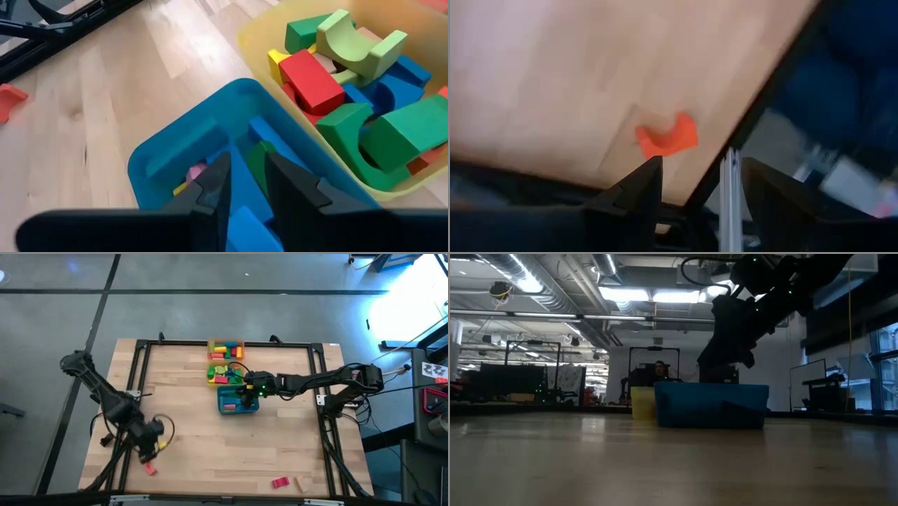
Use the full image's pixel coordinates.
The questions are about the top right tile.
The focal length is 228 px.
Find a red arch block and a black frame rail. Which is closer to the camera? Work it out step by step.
Red arch block: pixel (667, 136), depth ≈ 26.9 cm
Black frame rail: pixel (766, 98), depth ≈ 29.9 cm
Comparison: 26.9 < 29.9
Answer: red arch block
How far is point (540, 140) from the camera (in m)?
0.223
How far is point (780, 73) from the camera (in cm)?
29.2
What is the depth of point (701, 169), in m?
0.319
